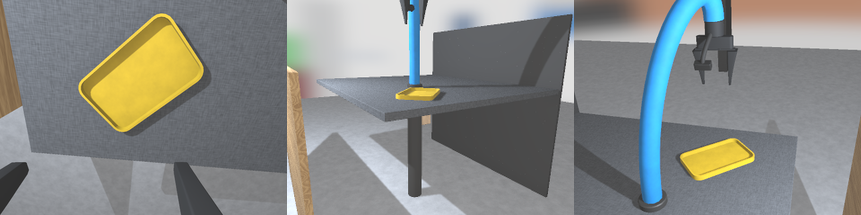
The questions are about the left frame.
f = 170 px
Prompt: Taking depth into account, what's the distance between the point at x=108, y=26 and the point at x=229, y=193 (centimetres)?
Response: ~170.9 centimetres

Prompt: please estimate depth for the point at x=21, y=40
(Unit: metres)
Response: ~0.361 metres

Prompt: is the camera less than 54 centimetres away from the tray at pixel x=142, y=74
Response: yes

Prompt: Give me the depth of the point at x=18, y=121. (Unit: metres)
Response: ~1.235 metres

